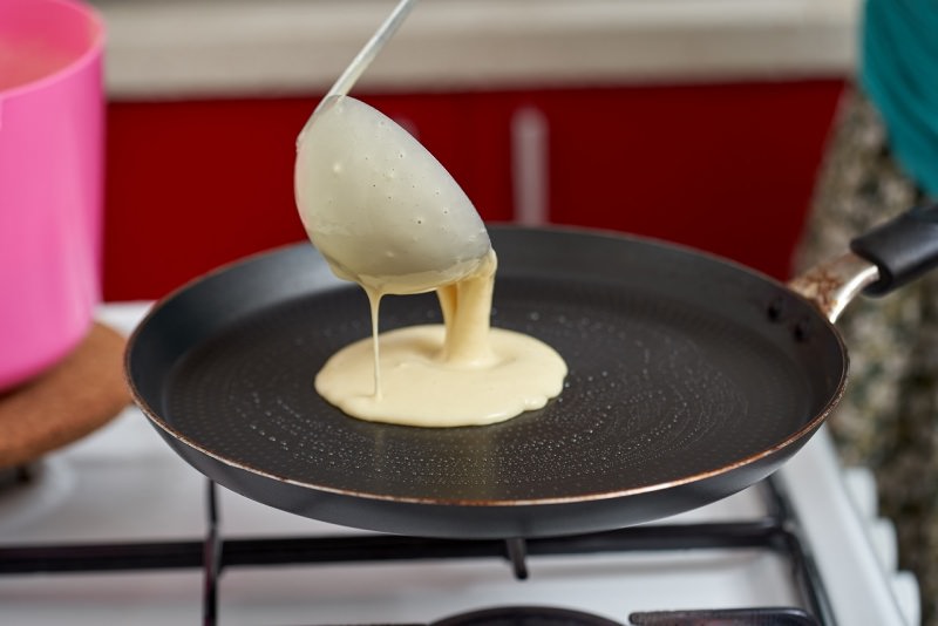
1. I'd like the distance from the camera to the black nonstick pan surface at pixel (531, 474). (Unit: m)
Somewhere near 0.665 m.
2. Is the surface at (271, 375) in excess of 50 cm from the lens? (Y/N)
Y
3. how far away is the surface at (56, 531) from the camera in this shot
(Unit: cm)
Around 71.5 cm.
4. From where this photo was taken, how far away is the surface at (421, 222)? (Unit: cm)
It's about 68.2 cm away.
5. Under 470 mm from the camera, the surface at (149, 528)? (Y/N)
N
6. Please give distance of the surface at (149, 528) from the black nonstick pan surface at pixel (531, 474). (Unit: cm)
Straight line: 14.1 cm.
